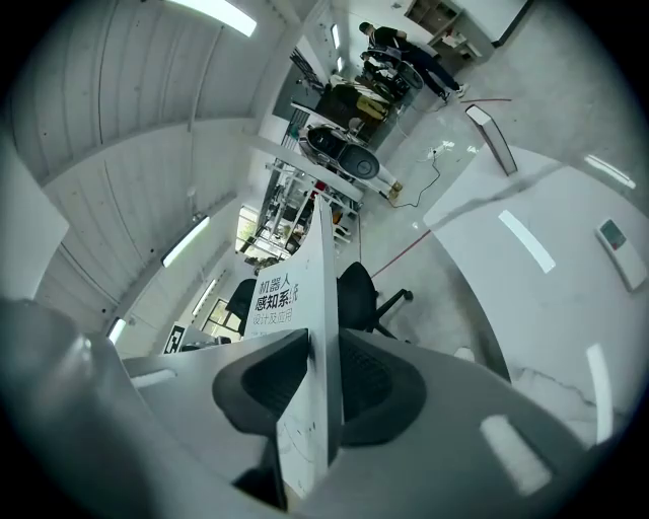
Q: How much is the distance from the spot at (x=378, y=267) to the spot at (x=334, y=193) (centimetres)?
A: 214.3cm
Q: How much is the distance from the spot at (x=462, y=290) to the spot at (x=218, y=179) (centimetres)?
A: 399.1cm
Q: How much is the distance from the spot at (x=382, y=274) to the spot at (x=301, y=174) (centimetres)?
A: 269.7cm
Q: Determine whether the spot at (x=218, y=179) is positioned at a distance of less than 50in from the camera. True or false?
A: false
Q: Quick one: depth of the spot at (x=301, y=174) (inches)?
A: 121.4in
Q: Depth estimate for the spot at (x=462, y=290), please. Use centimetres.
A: 68.0cm
